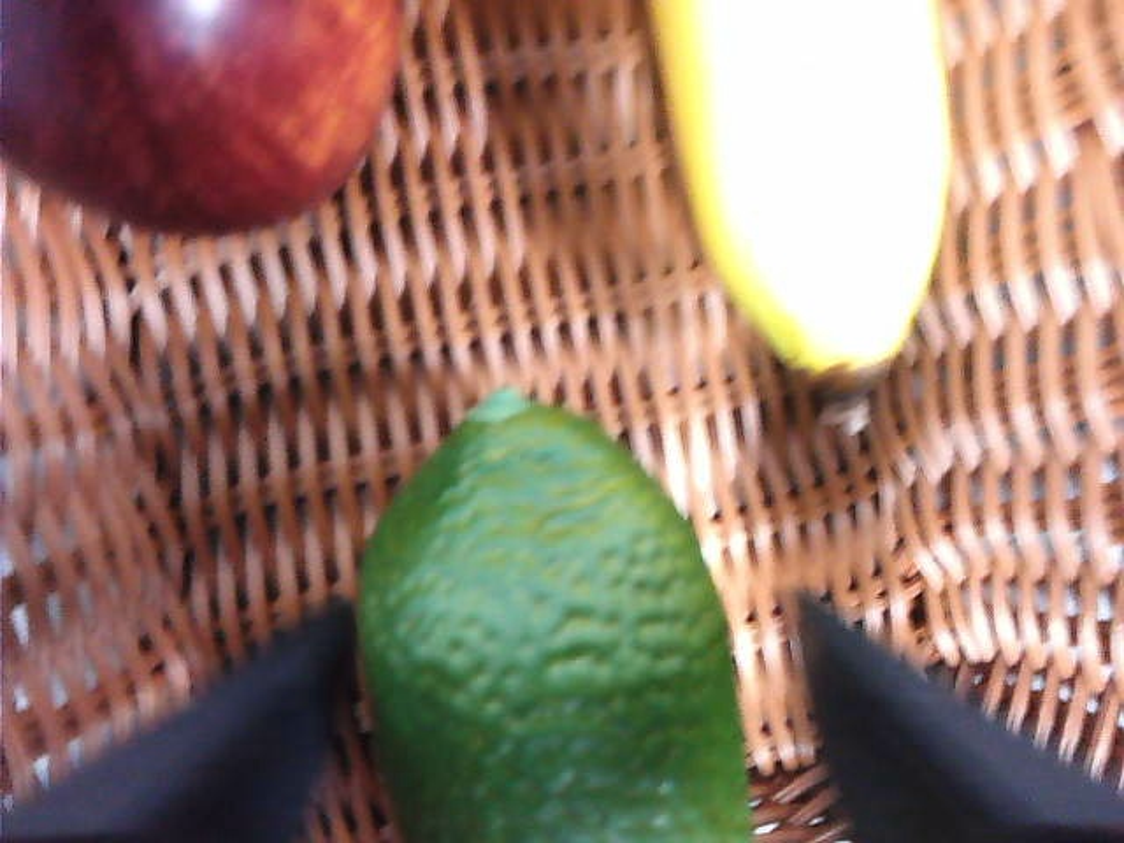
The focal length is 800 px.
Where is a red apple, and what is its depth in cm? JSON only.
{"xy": [192, 99], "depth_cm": 9.3}
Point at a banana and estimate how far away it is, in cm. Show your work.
Position in the image: (812, 167)
Opposite edges: (686, 190), (948, 181)
Apparent span = √((948 − 686)² + (190 − 181)²) = 262 px
True span ≈ 3.9 cm
Distance = focal length × true span / apparent span = 800 × 3.9 / 262 = 11.9 cm
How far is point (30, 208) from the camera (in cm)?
12.9
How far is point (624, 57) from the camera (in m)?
0.146
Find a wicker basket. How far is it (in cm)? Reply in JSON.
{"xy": [527, 301], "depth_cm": 14.6}
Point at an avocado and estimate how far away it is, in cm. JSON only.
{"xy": [548, 636], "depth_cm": 9.6}
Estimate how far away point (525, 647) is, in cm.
9.6
